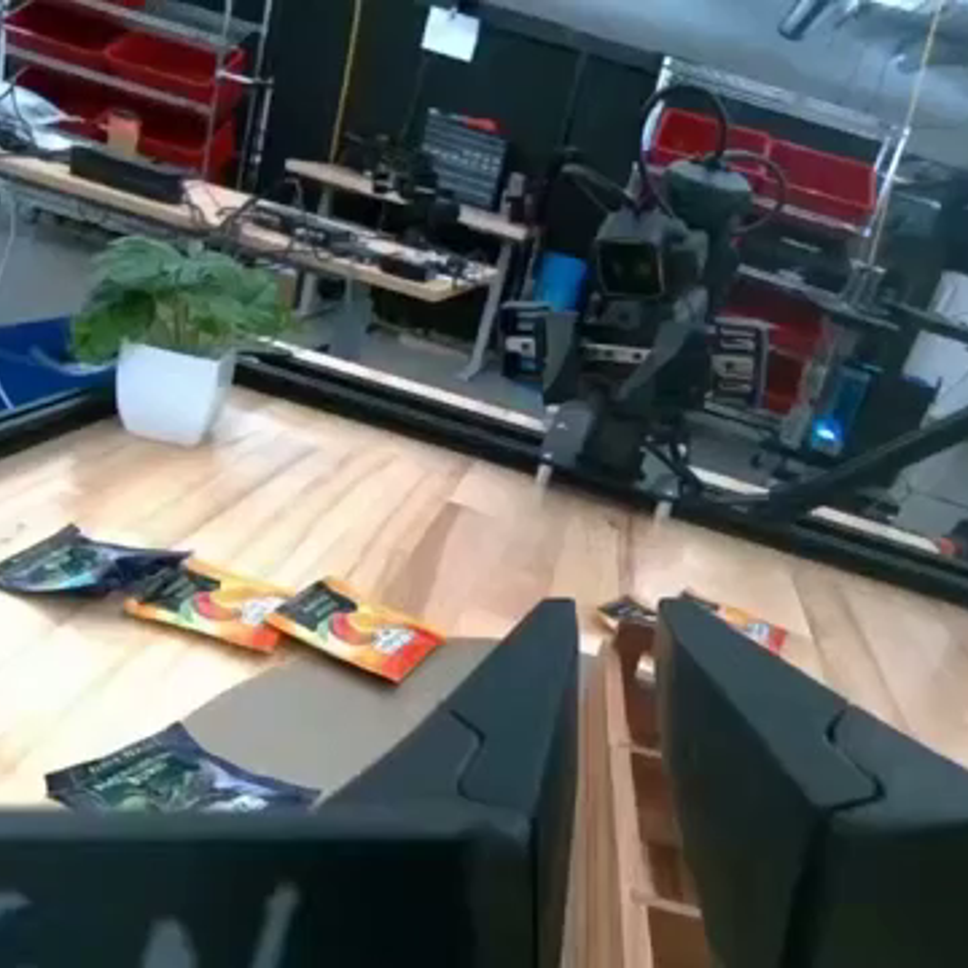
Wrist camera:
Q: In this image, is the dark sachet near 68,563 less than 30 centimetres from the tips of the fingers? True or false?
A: False.
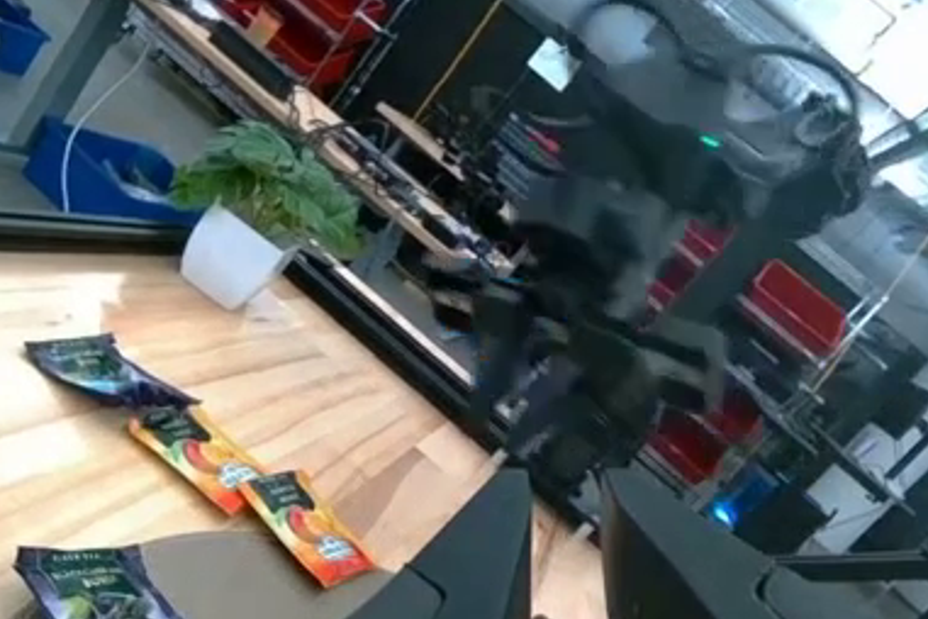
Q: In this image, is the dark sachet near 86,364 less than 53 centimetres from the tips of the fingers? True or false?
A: True.
